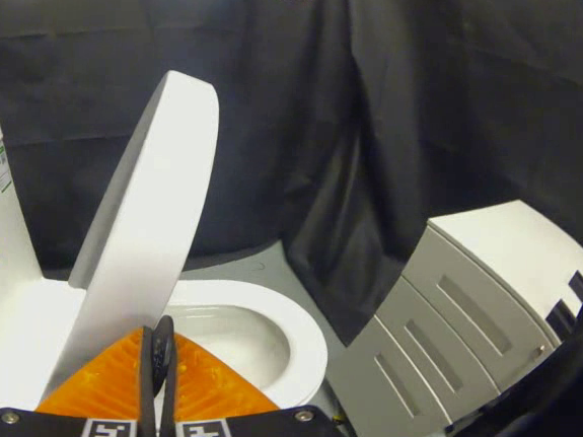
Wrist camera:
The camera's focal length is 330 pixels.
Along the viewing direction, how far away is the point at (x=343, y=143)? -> 123.8 cm
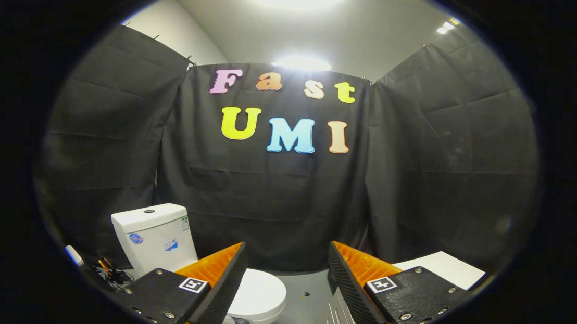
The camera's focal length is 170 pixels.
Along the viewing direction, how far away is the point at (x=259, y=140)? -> 128.3 cm
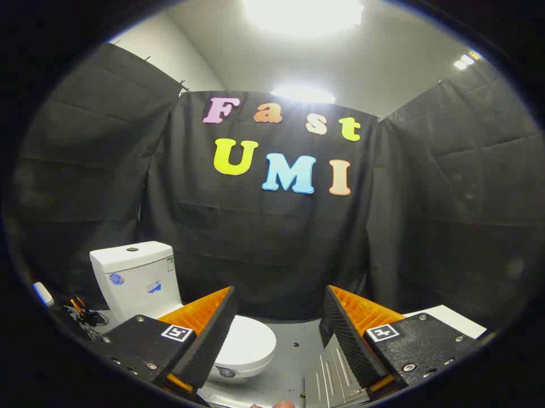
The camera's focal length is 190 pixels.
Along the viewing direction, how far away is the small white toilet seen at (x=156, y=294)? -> 52.4 cm
